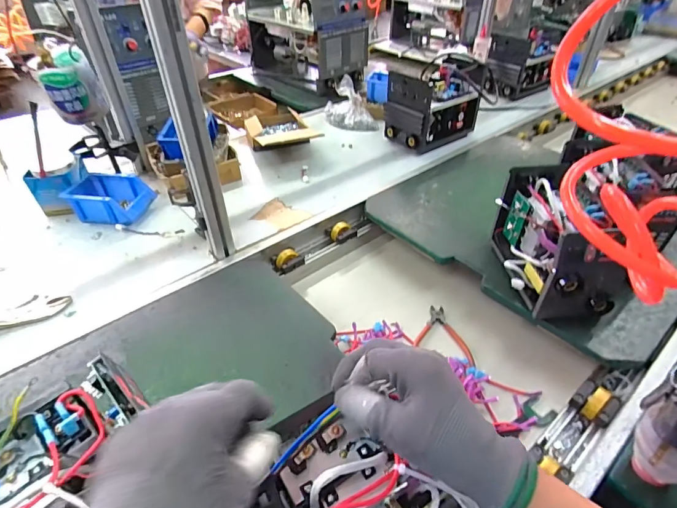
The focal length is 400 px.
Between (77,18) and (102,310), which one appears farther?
(77,18)

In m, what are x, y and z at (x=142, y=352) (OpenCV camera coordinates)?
(-0.301, 0.152, 0.613)

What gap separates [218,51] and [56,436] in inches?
81.41

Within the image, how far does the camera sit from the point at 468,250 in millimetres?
793

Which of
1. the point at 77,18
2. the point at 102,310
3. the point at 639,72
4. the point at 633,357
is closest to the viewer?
the point at 633,357

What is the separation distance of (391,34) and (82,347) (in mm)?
2242

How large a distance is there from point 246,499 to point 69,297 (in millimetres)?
638

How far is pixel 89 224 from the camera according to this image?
2.864 ft

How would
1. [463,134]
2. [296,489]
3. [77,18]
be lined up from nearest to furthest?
[296,489] → [77,18] → [463,134]

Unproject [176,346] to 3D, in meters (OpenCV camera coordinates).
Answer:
(-0.253, 0.144, 0.620)

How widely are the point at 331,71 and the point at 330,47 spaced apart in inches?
3.19

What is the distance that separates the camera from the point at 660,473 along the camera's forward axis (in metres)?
0.417

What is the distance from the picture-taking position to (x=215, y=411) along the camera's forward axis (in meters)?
0.231

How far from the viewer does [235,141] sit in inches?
48.43

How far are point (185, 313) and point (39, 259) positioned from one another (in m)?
0.365

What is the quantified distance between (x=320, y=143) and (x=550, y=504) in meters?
1.052

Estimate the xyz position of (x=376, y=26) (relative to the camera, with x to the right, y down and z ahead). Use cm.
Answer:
(21.4, -128.8, 225.8)

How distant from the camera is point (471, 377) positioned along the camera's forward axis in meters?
0.650

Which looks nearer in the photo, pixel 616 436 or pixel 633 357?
pixel 616 436

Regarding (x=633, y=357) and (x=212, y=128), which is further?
(x=212, y=128)

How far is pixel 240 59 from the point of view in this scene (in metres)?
2.014

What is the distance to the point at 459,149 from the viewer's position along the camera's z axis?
1189mm

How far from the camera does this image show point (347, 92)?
51.36 inches
